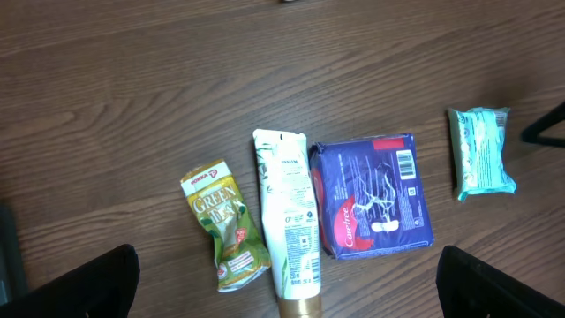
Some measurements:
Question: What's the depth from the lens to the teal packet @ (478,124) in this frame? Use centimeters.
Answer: 36.8

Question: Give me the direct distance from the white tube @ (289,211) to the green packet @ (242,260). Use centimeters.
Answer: 7.2

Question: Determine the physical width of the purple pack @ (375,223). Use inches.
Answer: 4.7

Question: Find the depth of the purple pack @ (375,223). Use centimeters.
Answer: 30.7

